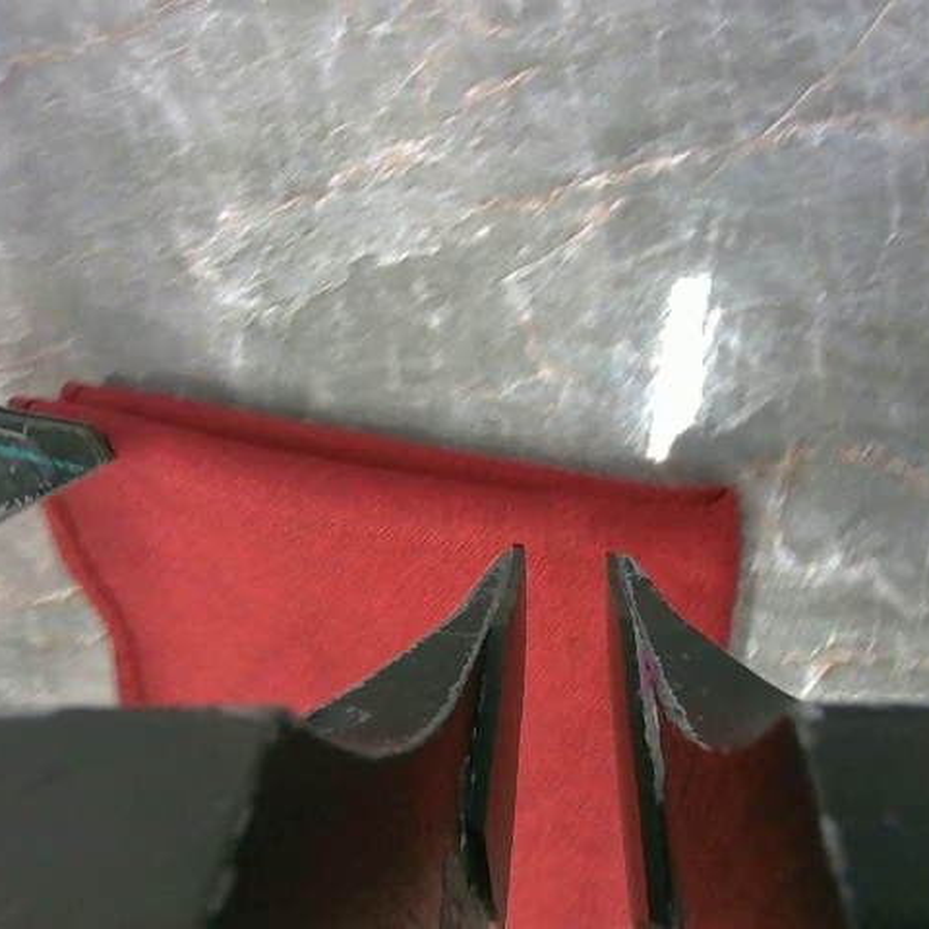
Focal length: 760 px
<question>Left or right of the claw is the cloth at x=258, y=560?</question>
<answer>left</answer>
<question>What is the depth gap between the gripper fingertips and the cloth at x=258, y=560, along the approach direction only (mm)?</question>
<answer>58</answer>
